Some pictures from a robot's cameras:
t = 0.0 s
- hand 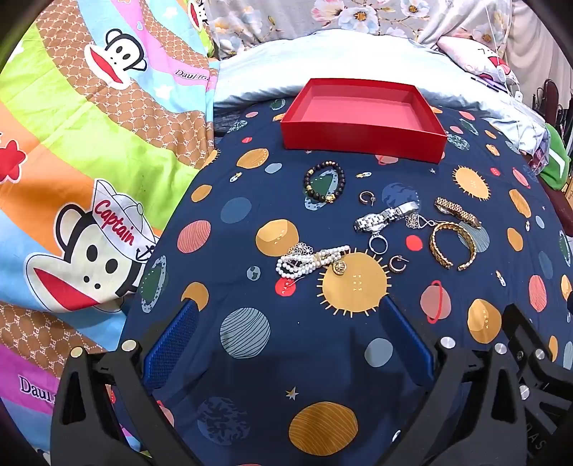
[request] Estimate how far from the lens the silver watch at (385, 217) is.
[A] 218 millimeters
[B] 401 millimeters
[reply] A
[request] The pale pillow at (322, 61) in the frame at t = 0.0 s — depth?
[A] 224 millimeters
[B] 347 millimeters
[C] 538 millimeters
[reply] C
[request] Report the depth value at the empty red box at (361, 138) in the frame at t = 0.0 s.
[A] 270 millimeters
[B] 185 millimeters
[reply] A
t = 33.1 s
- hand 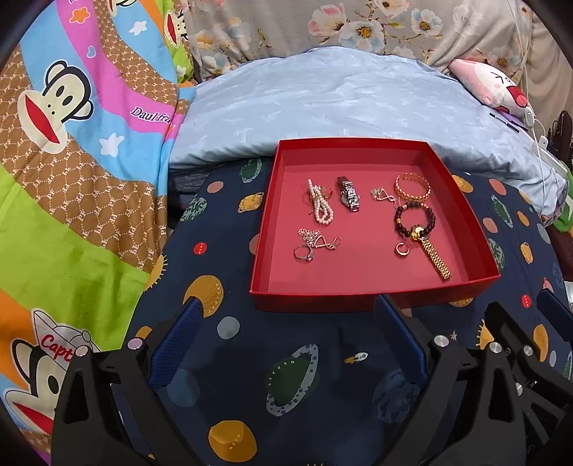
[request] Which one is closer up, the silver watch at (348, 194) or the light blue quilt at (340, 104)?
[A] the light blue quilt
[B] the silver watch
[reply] B
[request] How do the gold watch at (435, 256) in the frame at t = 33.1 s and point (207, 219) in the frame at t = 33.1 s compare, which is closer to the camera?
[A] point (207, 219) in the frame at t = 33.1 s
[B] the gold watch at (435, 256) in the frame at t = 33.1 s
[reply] B
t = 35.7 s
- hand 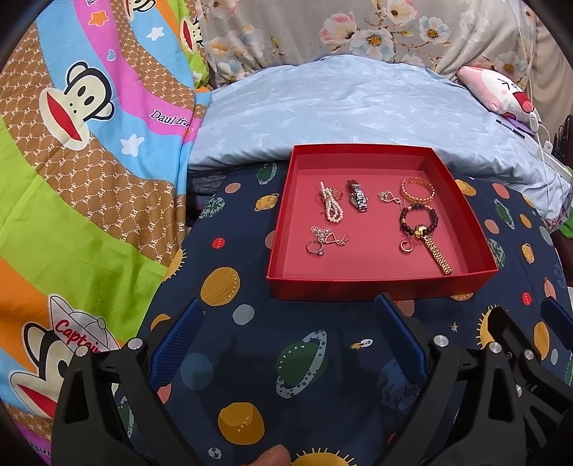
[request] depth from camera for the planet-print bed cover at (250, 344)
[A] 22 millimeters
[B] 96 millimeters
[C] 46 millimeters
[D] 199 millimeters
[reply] D
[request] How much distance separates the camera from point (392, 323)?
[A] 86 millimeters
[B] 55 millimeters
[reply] A
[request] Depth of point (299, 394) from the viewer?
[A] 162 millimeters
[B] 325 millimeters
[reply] A
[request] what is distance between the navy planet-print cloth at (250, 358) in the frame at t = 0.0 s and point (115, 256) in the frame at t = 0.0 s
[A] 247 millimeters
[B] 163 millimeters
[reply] A
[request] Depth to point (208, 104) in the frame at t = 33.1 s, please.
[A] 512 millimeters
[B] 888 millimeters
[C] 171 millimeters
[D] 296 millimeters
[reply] A
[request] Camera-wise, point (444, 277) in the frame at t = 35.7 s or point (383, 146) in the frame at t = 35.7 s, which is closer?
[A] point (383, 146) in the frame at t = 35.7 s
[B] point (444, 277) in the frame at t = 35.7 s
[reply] B
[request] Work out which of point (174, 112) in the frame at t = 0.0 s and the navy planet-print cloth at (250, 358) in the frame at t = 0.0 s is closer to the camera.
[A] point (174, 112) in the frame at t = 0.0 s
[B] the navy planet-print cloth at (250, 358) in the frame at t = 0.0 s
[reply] B
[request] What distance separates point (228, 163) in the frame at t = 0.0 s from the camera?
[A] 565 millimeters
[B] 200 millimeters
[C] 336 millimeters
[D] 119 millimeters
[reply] C
